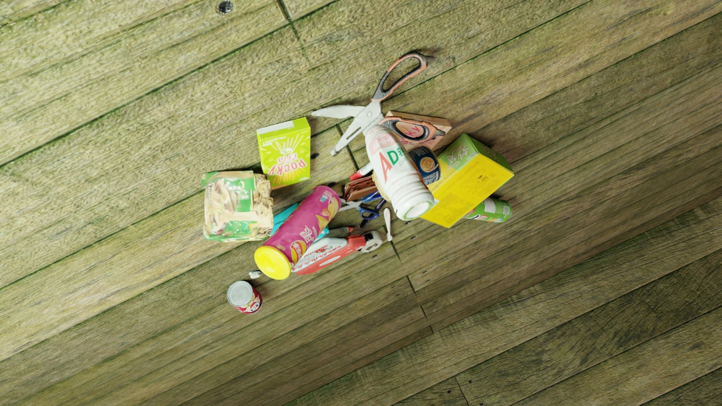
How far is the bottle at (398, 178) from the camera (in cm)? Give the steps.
Edge pixels: (366, 129), (420, 215)
Real size across the view ≈ 17.3 cm
Size in pixels = √((420 - 366)² + (215 - 129)²) = 102 px
Focal length ≈ 520 px
Depth = focal length × real size / size in pixels = 520 × 17.3 / 102 = 88.2 cm
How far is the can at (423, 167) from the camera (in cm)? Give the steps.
Edge pixels: (376, 186), (437, 159)
Real size across the view ≈ 12.8 cm
Size in pixels = √((437 - 376)² + (186 - 159)²) = 67 px
Depth = focal length × real size / size in pixels = 520 × 12.8 / 67 = 99.3 cm
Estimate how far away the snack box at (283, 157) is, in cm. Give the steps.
Edge pixels: (283, 122), (283, 186)
Real size across the view ≈ 11.1 cm
Size in pixels = 186 - 122 = 64 px
Depth = focal length × real size / size in pixels = 520 × 11.1 / 64 = 90.2 cm
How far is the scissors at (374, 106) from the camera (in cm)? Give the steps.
Edge pixels: (331, 154), (431, 57)
Real size across the view ≈ 22.5 cm
Size in pixels = √((431 - 331)² + (154 - 57)²) = 139 px
Depth = focal length × real size / size in pixels = 520 × 22.5 / 139 = 84.2 cm
